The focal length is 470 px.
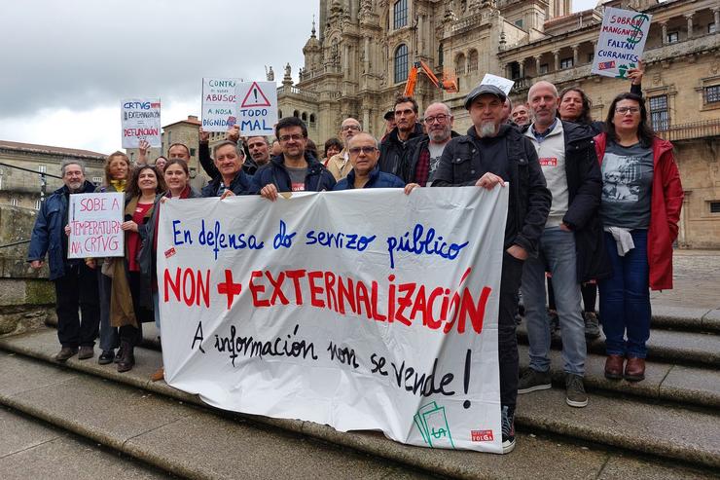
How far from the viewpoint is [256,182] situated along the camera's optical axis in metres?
4.44

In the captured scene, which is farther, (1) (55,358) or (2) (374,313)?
(1) (55,358)

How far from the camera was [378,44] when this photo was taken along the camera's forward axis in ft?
169

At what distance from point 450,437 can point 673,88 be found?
2966 centimetres

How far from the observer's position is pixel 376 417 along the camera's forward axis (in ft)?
10.6

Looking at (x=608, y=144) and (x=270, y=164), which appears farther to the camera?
(x=270, y=164)

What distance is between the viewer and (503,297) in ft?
10.1

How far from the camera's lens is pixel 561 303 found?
3.56 meters

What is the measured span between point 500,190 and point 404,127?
1925mm

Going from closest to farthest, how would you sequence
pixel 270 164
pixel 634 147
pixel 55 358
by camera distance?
pixel 634 147
pixel 270 164
pixel 55 358

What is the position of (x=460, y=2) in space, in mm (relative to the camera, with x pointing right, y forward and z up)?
(9501, 44375, 22399)

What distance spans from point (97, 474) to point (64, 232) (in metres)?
3.14

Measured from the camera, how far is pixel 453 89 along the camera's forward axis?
3462 centimetres

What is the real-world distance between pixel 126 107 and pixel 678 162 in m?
26.9

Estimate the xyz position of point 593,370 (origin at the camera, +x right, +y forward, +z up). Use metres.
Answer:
(1.87, 3.78, -1.05)

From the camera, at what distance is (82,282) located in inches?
216

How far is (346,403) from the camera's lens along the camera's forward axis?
134 inches

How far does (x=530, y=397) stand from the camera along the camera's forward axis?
3.49m

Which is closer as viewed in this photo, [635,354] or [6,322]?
[635,354]

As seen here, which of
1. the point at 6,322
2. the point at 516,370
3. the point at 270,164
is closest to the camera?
the point at 516,370

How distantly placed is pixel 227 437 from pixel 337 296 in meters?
1.33

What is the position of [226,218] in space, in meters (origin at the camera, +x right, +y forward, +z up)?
(-1.21, 4.27, 0.19)

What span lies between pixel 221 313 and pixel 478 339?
2.28 m
